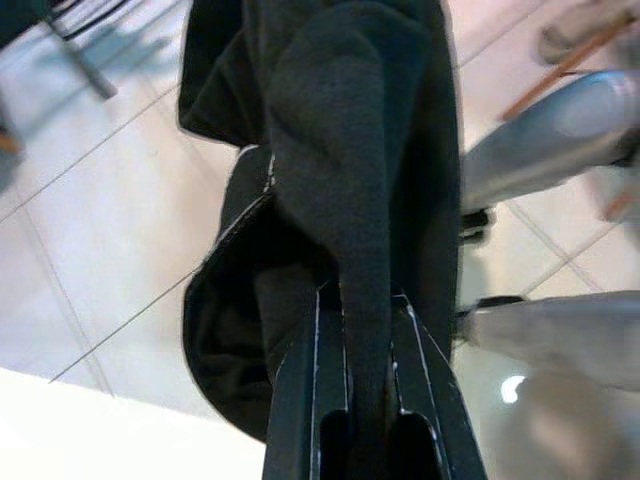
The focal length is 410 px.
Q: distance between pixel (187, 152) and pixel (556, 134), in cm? 89.3 centimetres
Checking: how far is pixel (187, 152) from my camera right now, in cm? 107.1 centimetres
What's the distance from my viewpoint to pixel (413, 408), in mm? 66 millimetres
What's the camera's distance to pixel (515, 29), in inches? 40.1 inches
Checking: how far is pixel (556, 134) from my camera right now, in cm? 42.2 centimetres
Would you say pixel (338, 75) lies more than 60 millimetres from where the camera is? Yes
